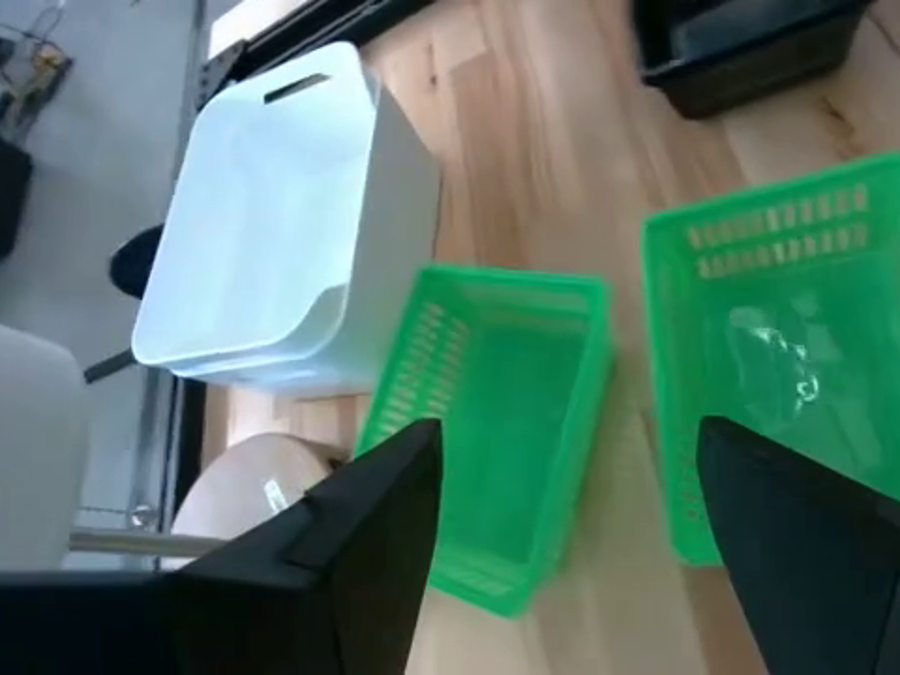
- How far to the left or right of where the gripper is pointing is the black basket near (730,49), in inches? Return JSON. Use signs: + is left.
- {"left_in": -3.7}
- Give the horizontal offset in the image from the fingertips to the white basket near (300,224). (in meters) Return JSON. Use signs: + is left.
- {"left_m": 0.189}
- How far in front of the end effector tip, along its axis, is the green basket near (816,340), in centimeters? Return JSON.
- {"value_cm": 17.4}
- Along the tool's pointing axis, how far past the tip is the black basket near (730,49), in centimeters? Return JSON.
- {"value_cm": 24.3}
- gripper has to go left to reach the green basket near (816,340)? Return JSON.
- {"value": false}
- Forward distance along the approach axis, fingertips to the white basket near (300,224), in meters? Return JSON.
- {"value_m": 0.387}
